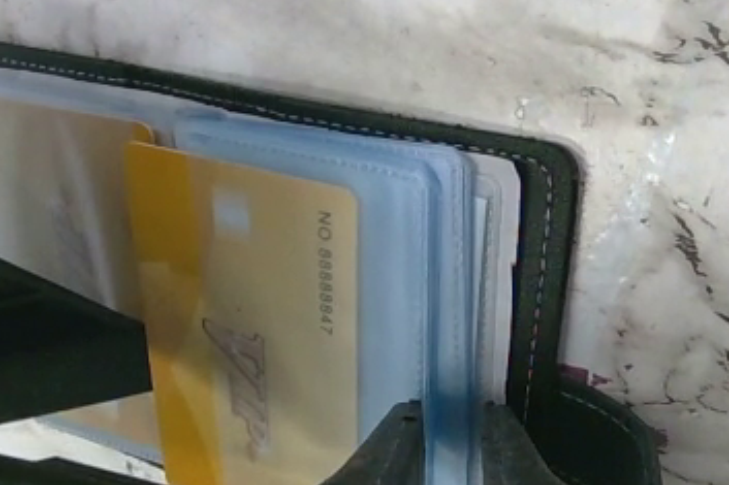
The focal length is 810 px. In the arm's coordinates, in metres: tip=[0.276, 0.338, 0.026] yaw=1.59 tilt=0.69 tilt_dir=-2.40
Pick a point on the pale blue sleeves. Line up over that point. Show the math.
Pale blue sleeves: pixel (449, 292)
Where the gripper would land: (459, 418)
Offset right in the picture ≈ -0.001 m
Offset up in the picture ≈ 0.024 m
Picture right, in the arm's axes = (cos(yaw), sin(yaw)) = (cos(1.59), sin(1.59)) = (-0.019, 1.000)
Picture up, in the arm's axes = (-sin(yaw), cos(yaw)) = (-1.000, -0.019)
Move = offset right * picture right + offset up * picture up = -0.001 * (-0.019, 1.000) + 0.024 * (-1.000, -0.019) = (-0.024, -0.001) m
New position = tip + move = (0.276, 0.338) + (-0.024, -0.001) = (0.252, 0.337) m
Length of the move = sqrt((-0.024)^2 + (-0.001)^2) = 0.024 m
Lined up before the move (within 0.02 m)? 0.024 >= 0.02, so no
